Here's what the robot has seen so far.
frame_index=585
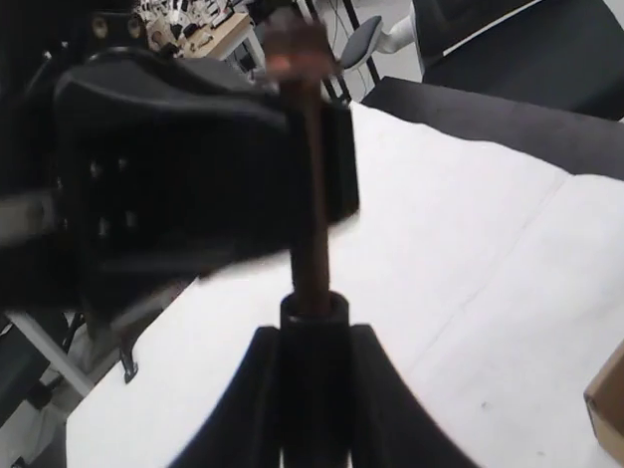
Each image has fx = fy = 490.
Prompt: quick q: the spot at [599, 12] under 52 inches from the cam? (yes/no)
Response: yes

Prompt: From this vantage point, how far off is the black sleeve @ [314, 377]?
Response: The black sleeve @ [314, 377] sits about 4.0 inches away.

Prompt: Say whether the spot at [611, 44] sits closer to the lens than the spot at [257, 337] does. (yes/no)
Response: no

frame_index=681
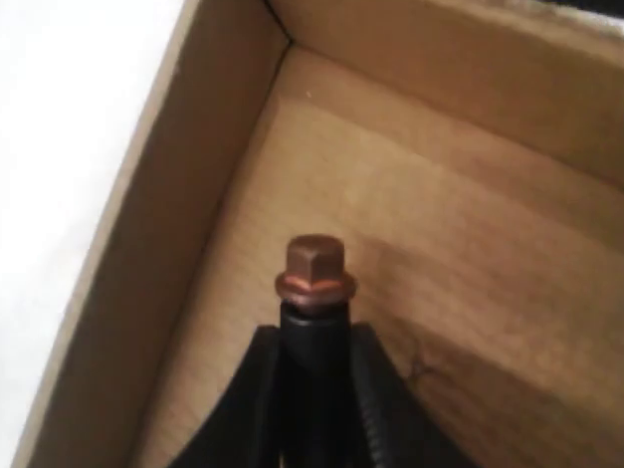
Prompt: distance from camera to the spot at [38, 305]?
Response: Approximately 6.5 inches.

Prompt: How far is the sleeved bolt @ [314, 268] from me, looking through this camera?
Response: Maybe 4.0 inches.

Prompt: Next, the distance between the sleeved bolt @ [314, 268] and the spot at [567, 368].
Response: 3.0 inches or so.

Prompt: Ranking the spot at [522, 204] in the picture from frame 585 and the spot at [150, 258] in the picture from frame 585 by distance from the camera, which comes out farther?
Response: The spot at [522, 204] in the picture from frame 585, I'd say.

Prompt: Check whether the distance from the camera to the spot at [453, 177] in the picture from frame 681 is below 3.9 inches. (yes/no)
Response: no

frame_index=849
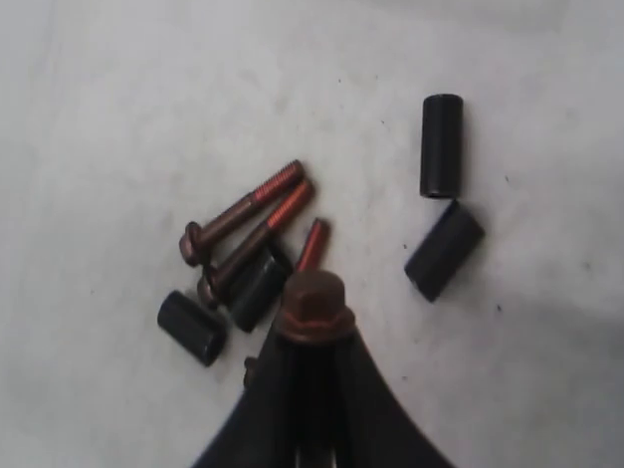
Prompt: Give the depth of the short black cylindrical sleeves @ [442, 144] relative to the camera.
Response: About 7.9 inches.

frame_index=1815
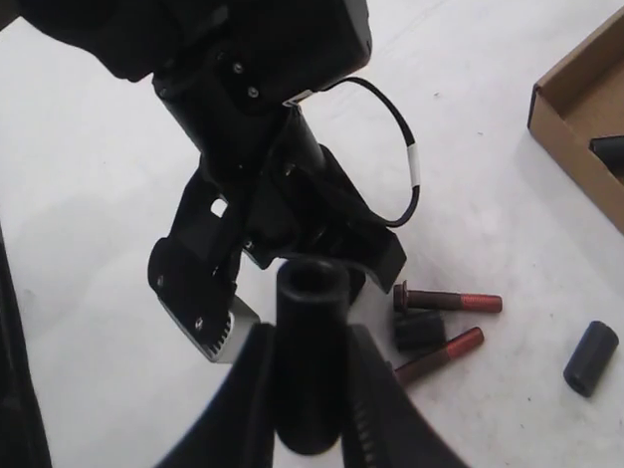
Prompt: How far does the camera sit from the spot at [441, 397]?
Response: The spot at [441, 397] sits about 11.7 inches away.

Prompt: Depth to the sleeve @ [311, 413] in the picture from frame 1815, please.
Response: I'd say 4.3 inches.

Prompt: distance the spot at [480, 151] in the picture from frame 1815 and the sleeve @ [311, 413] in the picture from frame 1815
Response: Straight line: 11.9 inches.

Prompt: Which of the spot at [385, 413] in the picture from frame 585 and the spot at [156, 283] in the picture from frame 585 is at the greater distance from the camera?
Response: The spot at [156, 283] in the picture from frame 585, it's more distant.

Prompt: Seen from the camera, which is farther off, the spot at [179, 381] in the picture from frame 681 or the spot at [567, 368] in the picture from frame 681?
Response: The spot at [179, 381] in the picture from frame 681, it's more distant.

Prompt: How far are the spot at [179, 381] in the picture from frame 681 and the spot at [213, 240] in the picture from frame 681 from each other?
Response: About 1.8 inches, straight-line.

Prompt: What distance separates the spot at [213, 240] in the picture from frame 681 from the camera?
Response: Estimated at 6.4 inches.

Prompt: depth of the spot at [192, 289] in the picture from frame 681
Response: About 6.4 inches from the camera.

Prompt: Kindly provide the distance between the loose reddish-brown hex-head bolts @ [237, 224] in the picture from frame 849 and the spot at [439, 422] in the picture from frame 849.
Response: Just about 5.0 inches.

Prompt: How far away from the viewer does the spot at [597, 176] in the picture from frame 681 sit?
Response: It's 5.1 inches away.

